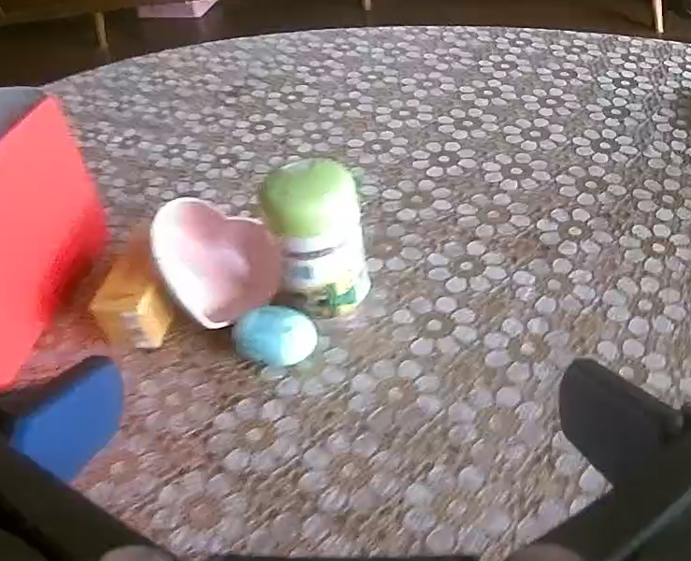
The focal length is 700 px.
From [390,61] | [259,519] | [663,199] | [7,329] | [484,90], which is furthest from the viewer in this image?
[390,61]

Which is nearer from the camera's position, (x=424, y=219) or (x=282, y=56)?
(x=424, y=219)

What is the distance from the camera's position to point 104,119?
559 mm

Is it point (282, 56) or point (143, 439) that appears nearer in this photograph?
point (143, 439)

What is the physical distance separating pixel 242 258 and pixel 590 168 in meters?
0.222

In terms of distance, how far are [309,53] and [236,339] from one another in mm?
341

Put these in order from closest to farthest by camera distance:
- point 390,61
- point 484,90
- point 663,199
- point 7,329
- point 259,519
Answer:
point 259,519 < point 7,329 < point 663,199 < point 484,90 < point 390,61

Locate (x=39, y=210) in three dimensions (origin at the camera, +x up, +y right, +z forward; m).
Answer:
(0.036, -0.172, 0.365)

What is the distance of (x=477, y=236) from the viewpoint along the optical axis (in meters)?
0.390

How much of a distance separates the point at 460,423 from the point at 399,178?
0.187 m

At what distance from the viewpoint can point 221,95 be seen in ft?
1.832

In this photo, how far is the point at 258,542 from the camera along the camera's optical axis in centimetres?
27.2

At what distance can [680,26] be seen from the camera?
1.530 metres

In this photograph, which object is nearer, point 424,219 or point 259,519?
point 259,519

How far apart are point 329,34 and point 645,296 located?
40.6 cm

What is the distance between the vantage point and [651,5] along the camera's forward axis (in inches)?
64.45

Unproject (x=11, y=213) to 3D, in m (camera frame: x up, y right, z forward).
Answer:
(0.032, -0.179, 0.343)

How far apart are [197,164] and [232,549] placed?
0.967 ft

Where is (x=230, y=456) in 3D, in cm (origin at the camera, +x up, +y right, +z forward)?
(-8.0, -5.1, 30.5)

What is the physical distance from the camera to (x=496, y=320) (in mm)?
343

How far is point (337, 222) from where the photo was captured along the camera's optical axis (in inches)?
12.10

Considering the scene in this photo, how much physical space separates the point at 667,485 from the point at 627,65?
1.680 ft

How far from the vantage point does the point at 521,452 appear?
0.938 feet
